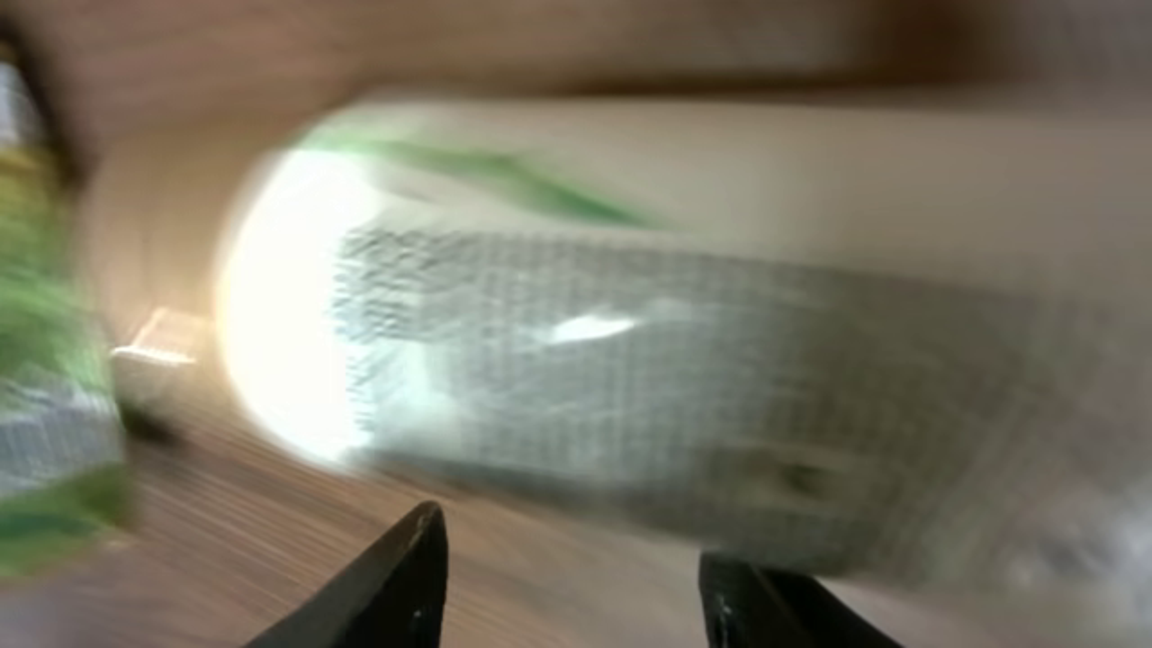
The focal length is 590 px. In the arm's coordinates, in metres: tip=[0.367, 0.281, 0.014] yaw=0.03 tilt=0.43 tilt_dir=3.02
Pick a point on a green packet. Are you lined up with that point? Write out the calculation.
Green packet: at (62, 434)
Where the gripper would land: (614, 467)
Gap right in the picture ~ -0.144 m
Gap up in the picture ~ -0.016 m (as if seen from straight overhead; perspective puts the point's pixel above the landing spot)
Picture right, in the arm's axes = (cos(yaw), sin(yaw)) = (cos(0.03), sin(0.03)) = (1.000, 0.030)
Picture up, in the arm's axes = (-sin(yaw), cos(yaw)) = (-0.030, 1.000)
Move = gap right * picture right + gap up * picture up = -0.144 * (1.000, 0.030) + (-0.016) * (-0.030, 1.000) = (-0.144, -0.020) m
New position = tip + move = (0.367, 0.281) + (-0.144, -0.020) = (0.223, 0.261) m
Length of the move = sqrt((-0.144)**2 + (-0.020)**2) = 0.145 m
Lined up (within 0.02 m)? 0.145 >= 0.02, so no
